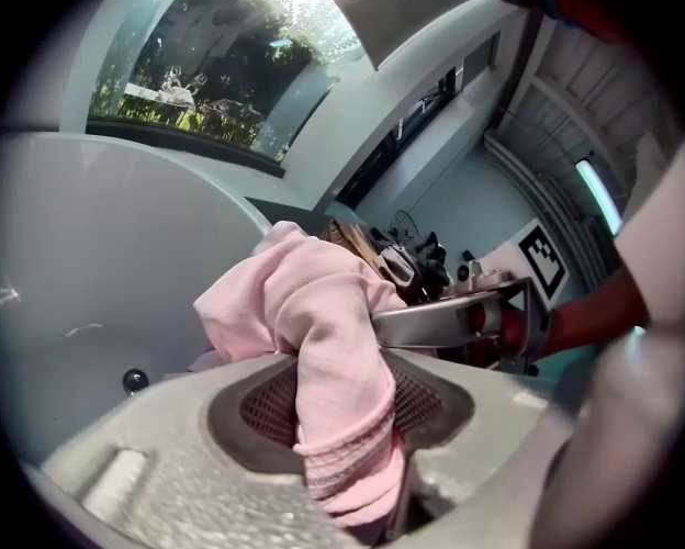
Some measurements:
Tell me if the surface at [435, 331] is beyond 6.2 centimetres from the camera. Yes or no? Yes.
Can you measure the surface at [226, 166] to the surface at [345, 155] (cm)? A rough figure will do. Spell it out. Forty-six centimetres.
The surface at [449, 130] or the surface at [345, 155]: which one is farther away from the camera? The surface at [449, 130].
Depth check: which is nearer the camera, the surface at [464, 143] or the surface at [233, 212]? The surface at [233, 212].
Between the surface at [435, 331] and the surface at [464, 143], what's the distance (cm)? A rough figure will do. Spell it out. Two hundred thirty-two centimetres.
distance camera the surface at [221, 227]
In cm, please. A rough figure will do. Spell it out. Twenty-one centimetres.
